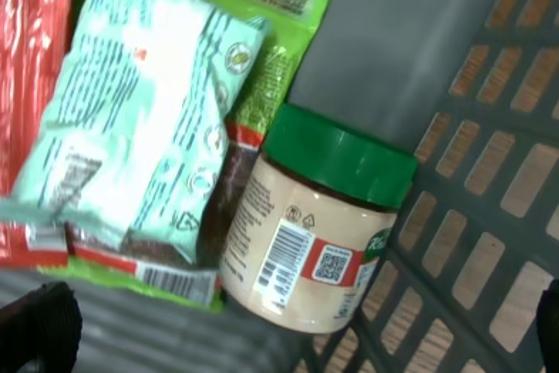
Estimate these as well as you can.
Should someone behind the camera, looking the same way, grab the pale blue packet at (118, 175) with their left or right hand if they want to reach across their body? right
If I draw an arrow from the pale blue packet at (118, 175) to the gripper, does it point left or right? right
